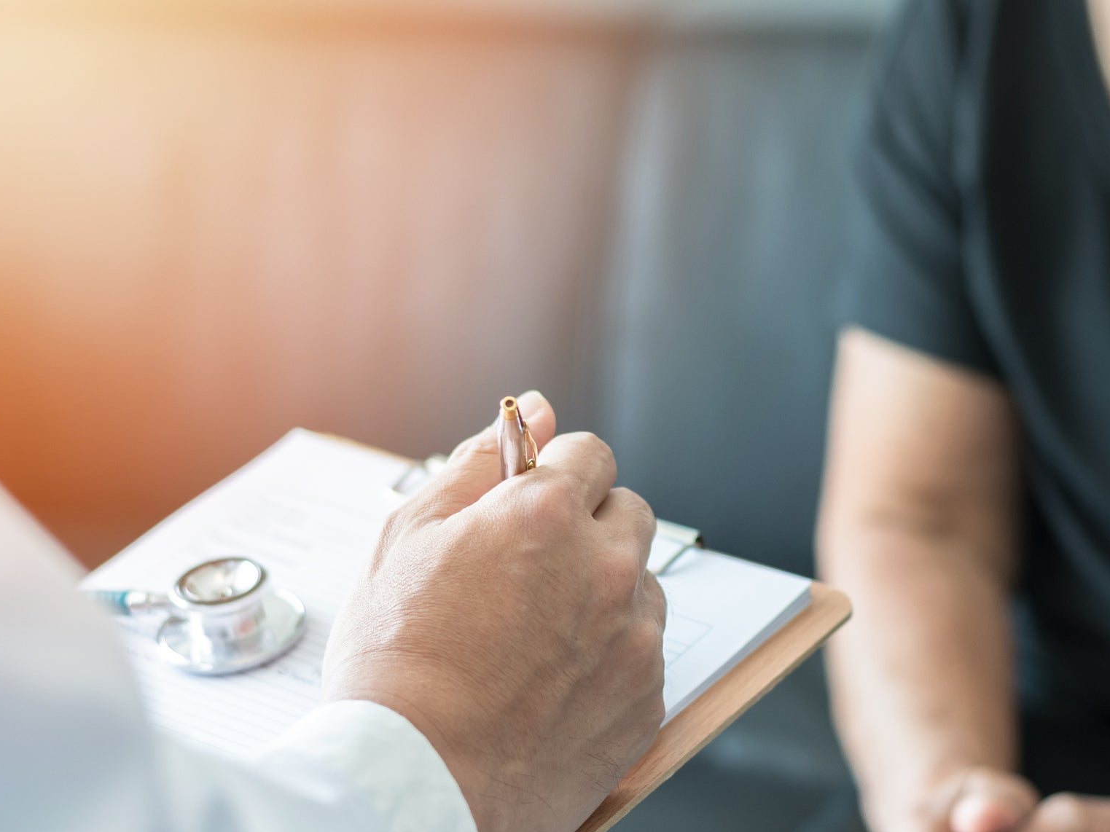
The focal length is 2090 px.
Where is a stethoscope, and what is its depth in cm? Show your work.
Location: (218, 616)
Edge pixels: (92, 597), (305, 624)
Span in pixels = √((305 - 92)² + (624 - 597)²) = 215 px
True span ≈ 6.4 cm
Depth = focal length × true span / span in pixels = 2090 × 6.4 / 215 = 62.2 cm
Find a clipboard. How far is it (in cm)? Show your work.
Location: (294, 674)
Edge pixels: (127, 549), (724, 728)
Span in pixels = √((724 - 127)² + (728 - 549)²) = 623 px
True span ≈ 19.0 cm
Depth = focal length × true span / span in pixels = 2090 × 19.0 / 623 = 63.7 cm
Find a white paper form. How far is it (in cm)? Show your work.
Location: (329, 555)
Edge pixels: (84, 585), (806, 602)
Span in pixels = √((806 - 84)² + (602 - 585)²) = 722 px
True span ≈ 23.1 cm
Depth = focal length × true span / span in pixels = 2090 × 23.1 / 722 = 66.9 cm
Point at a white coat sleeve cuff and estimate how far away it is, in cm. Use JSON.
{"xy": [399, 803], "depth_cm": 53.1}
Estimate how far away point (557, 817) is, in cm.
56.5
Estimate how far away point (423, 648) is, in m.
0.56
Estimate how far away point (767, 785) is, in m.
1.00
